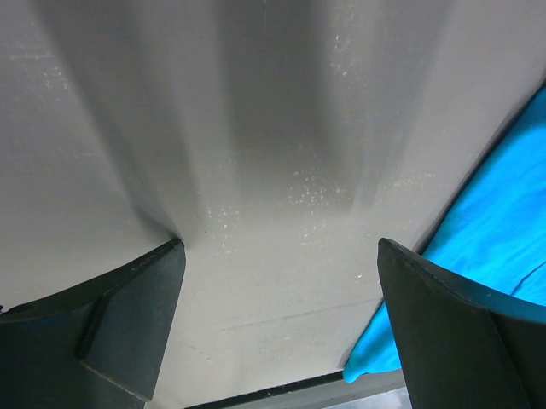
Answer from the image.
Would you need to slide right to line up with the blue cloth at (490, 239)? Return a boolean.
true
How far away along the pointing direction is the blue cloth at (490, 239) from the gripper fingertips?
About 3.3 cm, forward only.
